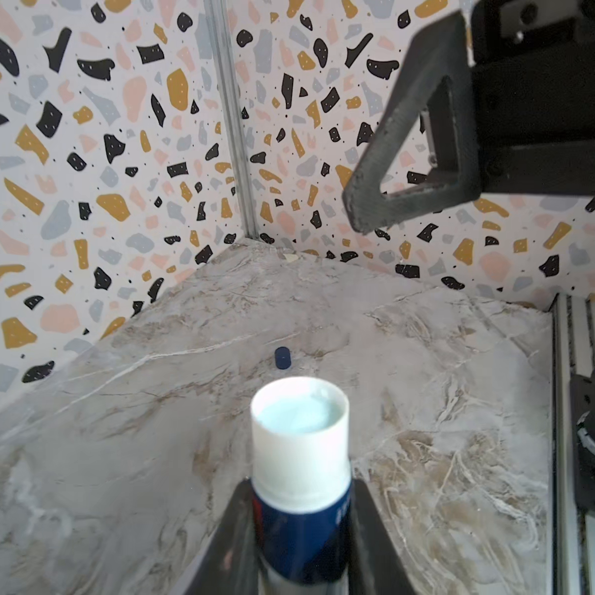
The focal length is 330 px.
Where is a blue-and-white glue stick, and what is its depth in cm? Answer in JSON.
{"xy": [300, 407], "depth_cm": 8.0}
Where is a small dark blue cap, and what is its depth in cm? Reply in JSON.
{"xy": [283, 358], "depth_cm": 53.0}
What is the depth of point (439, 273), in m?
0.744
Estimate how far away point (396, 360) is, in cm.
53.8
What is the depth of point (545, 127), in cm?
12.6
